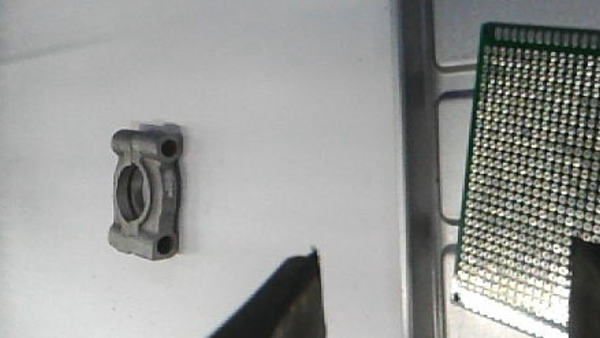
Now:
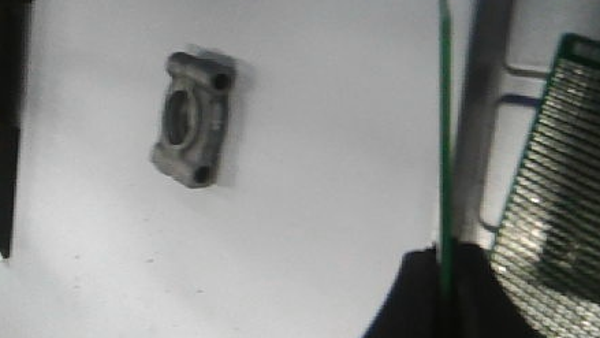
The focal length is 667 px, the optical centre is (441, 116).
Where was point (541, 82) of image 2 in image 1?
[473, 73]
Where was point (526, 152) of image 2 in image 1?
[473, 140]
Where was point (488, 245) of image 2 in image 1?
[455, 239]
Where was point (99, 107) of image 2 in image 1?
[48, 207]
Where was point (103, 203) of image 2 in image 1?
[67, 303]
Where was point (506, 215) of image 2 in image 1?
[466, 205]
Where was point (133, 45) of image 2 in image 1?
[74, 137]
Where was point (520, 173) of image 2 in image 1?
[471, 161]
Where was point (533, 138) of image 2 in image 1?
[476, 126]
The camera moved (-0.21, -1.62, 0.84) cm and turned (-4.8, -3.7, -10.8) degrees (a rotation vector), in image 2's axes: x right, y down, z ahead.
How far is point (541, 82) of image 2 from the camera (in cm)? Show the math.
Same point in image 1: (473, 73)
Lens distortion: small
Without the rotation = (473, 73) rotated by (4.8, 3.7, 10.8) degrees = (530, 27)
Disparity in y = 27 - 82 = -55 px
Pixels from centre = 27 - 116 = -89 px
Depth = (focal length × move down - pixels from centre × move ahead) / disparity = (667 × (-1.62) - (-89) × 0.84) / (-55) = (-1080.54 - (-74.76)) / (-55) = -1005.78 / (-55) = 18.3 cm
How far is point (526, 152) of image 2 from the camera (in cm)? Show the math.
Same point in image 1: (473, 140)
Lens distortion: small
Without the rotation = (473, 140) rotated by (4.8, 3.7, 10.8) degrees = (516, 94)
Disparity in y = 94 - 152 = -58 px
Pixels from centre = 94 - 116 = -22 px
Depth = (focal length × move down - pixels from centre × move ahead) / disparity = (667 × (-1.62) - (-22) × 0.84) / (-58) = (-1080.54 - (-18.48)) / (-58) = -1062.06 / (-58) = 18.3 cm
